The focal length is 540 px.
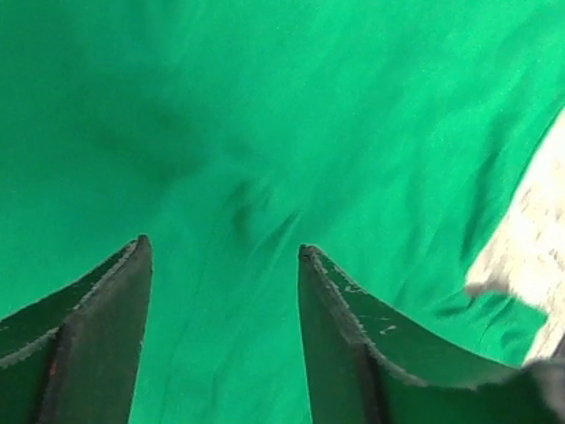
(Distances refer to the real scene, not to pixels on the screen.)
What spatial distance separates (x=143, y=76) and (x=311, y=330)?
11.7 centimetres

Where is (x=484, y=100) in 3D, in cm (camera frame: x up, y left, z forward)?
(5.6, -10.2, 27.5)

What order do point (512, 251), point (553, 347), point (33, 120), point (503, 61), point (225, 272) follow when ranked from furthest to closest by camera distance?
1. point (553, 347)
2. point (512, 251)
3. point (503, 61)
4. point (225, 272)
5. point (33, 120)

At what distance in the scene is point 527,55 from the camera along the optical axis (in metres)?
0.281

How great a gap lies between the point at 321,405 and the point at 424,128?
0.184 metres

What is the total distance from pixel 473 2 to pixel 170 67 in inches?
6.06

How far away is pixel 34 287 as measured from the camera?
188 mm

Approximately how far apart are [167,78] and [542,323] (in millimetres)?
243

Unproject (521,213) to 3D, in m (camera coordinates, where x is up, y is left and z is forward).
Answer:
(-0.001, -0.136, 0.315)

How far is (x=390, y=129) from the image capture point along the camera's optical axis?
25.1 centimetres

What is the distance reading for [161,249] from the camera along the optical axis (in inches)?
8.22

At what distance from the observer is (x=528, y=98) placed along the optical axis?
0.288m

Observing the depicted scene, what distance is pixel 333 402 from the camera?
9.1 cm

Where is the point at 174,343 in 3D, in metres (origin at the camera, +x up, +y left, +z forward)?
(-0.054, 0.045, 0.222)

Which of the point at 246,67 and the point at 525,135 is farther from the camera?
the point at 525,135

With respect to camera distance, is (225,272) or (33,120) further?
(225,272)

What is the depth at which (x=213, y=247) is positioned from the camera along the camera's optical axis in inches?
8.66

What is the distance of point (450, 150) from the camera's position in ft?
0.893

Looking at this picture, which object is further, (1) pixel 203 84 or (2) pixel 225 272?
(2) pixel 225 272

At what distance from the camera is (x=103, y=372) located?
0.328 ft

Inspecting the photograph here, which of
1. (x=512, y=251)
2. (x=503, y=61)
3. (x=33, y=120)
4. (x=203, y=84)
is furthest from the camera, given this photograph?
(x=512, y=251)

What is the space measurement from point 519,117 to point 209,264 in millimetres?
183

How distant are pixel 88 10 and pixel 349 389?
15.3cm
